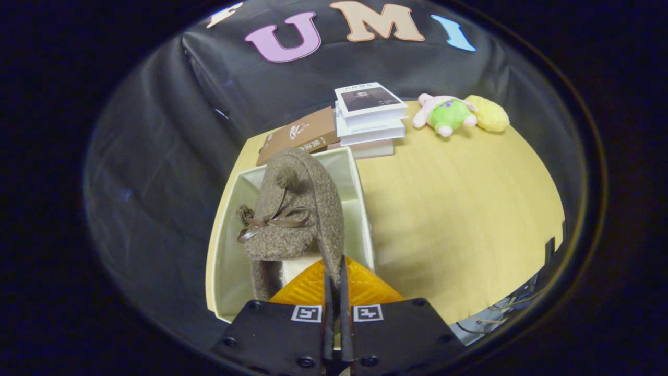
Which is closer: the open white storage box at 225,250, the fuzzy brown shoe at 297,209?
Answer:
The fuzzy brown shoe
the plush toy at 454,115 further than 62 centimetres from cam
Answer:
Nope
how far past the spot at 413,277 is the spot at 408,72, depth-wise
No need to be exact.
Answer:
About 29 centimetres
